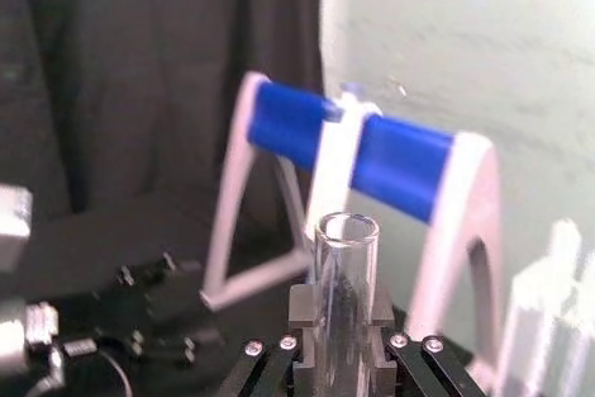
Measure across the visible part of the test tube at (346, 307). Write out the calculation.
Actual size ≈ 1.5 cm
Edge pixels: (316, 306), (371, 309)
Size in the image = √((371 - 316)² + (309 - 306)²) = 55 px
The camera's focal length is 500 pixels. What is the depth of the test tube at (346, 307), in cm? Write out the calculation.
Distance from the camera = focal length · actual size / size in the image = 500 · 1.5 / 55 = 13.6 cm
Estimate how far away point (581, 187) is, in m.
0.691
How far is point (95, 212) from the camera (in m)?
0.815
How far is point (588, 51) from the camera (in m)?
0.640
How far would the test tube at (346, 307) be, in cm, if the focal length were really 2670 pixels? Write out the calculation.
Distance from the camera = focal length · actual size / size in the image = 2670 · 1.5 / 55 = 72.8 cm
